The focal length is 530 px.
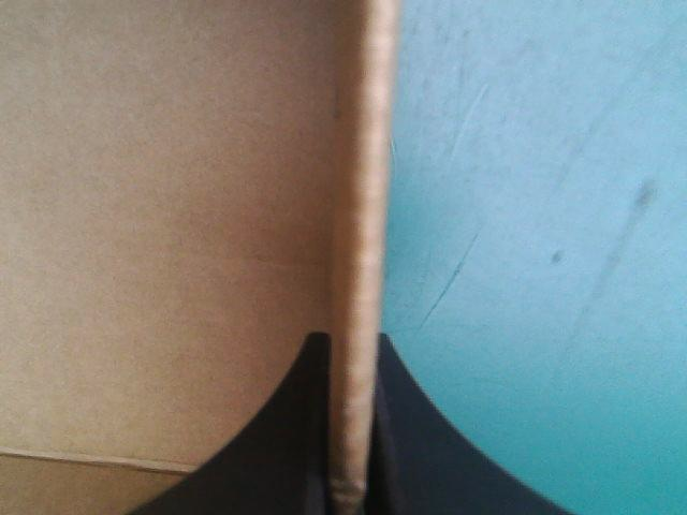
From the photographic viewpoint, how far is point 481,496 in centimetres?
6.3

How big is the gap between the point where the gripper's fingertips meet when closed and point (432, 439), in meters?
0.046

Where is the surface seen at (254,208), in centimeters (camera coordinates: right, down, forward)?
(-2.9, -0.8, 17.8)

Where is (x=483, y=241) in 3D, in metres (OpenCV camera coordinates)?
(0.053, 0.004, 0.199)

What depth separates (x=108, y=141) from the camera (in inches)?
6.87

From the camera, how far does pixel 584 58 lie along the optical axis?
7.18 inches

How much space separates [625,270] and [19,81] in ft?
0.726

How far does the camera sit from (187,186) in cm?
17.7

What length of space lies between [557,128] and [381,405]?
0.455 ft

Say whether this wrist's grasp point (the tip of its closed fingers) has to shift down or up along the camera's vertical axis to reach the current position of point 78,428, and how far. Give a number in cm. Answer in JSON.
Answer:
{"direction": "down", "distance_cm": 4.1}

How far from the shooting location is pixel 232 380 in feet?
0.630

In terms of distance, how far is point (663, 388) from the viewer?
214mm

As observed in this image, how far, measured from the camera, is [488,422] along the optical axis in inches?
8.53

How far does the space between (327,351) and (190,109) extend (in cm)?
10.1

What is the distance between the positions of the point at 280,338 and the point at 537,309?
99 mm

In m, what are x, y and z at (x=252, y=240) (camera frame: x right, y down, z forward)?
(-0.030, 0.003, 0.180)

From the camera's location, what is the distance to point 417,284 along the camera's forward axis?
0.665 ft

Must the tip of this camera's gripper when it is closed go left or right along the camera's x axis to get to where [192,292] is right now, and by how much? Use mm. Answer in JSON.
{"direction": "left", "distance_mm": 53}

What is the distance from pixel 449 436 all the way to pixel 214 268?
0.120 meters

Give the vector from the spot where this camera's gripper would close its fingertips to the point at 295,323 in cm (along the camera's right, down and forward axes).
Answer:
(-1.7, 0.0, 6.4)

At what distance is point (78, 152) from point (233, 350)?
0.277 ft

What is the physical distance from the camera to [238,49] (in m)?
0.169
